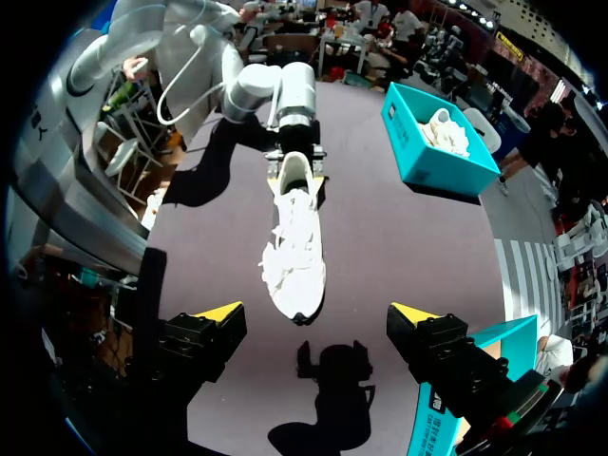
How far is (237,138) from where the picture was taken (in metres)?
0.519

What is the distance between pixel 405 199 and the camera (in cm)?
47.0

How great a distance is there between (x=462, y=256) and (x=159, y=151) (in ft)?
7.932

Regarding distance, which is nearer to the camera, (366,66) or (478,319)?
(478,319)

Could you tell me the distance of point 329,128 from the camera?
1.841 feet

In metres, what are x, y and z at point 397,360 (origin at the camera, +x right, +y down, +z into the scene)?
(0.157, 0.249, 0.313)

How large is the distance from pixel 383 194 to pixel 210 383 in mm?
572

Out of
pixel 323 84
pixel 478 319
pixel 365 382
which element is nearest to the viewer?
pixel 365 382

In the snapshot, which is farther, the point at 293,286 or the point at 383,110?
the point at 383,110

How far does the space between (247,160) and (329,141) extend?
0.236 m

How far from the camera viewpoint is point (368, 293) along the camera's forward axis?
36.8 cm

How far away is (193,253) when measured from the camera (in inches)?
14.48

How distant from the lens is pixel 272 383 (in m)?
0.282

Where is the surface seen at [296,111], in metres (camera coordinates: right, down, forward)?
(-0.046, -0.272, 0.385)

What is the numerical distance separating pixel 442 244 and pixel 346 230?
0.250m

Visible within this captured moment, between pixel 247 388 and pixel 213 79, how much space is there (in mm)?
1182

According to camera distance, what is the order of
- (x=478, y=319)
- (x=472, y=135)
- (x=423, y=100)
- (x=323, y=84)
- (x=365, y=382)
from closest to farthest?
1. (x=365, y=382)
2. (x=478, y=319)
3. (x=472, y=135)
4. (x=423, y=100)
5. (x=323, y=84)

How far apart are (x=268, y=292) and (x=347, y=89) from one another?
0.849 meters

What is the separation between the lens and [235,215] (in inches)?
16.28

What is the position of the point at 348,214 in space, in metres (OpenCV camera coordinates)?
(0.067, -0.043, 0.436)

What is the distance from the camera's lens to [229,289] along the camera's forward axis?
0.347 m

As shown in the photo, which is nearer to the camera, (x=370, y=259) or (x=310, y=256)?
(x=310, y=256)

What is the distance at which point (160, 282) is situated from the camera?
33.0 centimetres
